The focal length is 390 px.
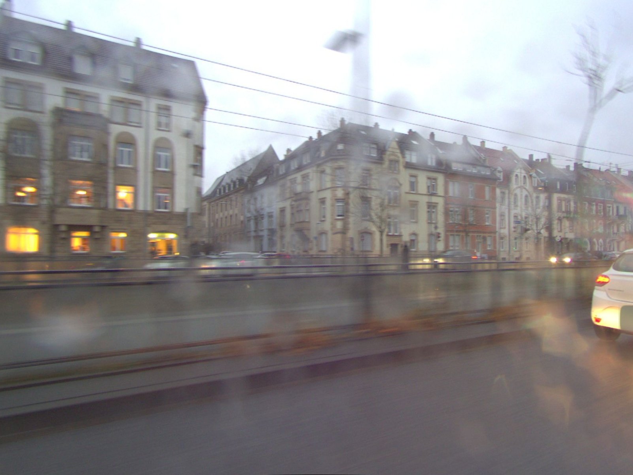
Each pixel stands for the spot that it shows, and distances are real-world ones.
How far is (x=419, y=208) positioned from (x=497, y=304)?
147 feet

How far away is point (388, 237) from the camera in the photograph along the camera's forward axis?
4734 cm

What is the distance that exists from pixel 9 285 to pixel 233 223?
2553 inches

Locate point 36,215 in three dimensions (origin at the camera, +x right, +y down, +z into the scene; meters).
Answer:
(-21.58, -1.62, 30.22)

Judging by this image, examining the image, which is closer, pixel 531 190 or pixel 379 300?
pixel 379 300

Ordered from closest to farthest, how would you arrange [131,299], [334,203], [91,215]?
[131,299] → [91,215] → [334,203]

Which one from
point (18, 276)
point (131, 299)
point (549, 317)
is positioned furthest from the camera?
point (18, 276)

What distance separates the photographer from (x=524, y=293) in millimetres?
7539

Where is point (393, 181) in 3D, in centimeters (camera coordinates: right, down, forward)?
(947, -658, 4812)

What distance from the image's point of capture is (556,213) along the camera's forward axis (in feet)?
217

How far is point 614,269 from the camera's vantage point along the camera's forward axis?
528 cm

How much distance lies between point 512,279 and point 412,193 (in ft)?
144

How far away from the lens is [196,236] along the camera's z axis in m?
36.8

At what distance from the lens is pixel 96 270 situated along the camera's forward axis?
14.7m

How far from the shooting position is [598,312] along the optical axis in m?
5.32

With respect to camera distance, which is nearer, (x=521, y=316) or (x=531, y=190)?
(x=521, y=316)

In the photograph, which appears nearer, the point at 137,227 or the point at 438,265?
the point at 438,265

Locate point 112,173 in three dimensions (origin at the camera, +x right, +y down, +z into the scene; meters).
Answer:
(-17.08, -5.19, 32.80)

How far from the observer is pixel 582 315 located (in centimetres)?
554

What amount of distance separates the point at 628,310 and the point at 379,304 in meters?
3.24

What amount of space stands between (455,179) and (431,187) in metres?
4.76

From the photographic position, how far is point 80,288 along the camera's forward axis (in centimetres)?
1188

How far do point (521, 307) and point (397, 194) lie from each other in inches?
1668
